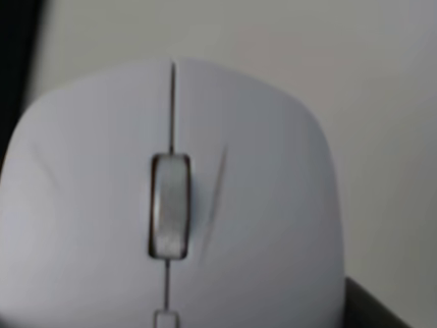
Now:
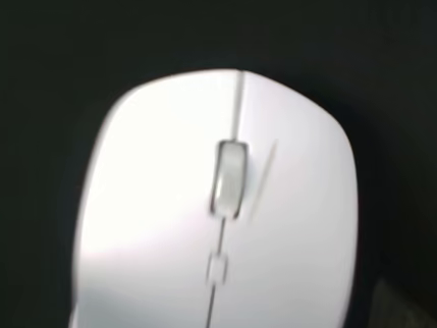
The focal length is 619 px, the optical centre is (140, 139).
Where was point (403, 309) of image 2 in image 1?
on the gripper
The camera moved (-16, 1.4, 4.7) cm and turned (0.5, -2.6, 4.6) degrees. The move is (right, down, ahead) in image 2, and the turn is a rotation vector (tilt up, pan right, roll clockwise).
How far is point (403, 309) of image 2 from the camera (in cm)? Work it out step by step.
In image 1: it moves with the camera, so can't triangulate
Depth ≈ 10.2 cm
